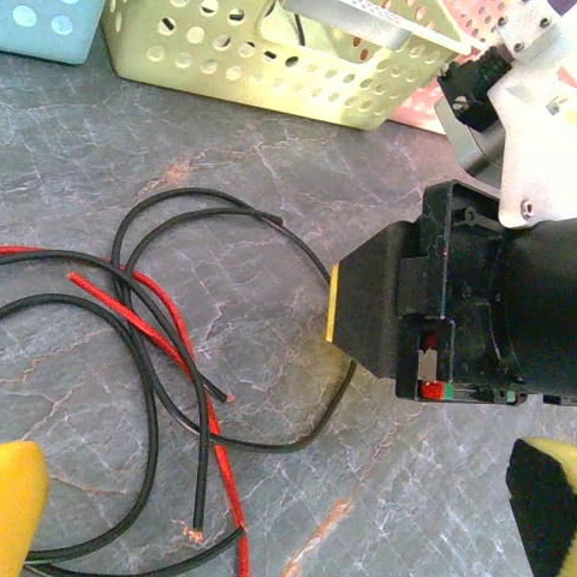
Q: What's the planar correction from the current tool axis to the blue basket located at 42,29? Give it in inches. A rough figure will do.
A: Shift 4 in to the left and 3 in up.
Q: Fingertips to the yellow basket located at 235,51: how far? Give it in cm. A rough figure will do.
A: 22 cm away.
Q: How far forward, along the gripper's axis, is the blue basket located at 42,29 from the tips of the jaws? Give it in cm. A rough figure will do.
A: Still 16 cm.
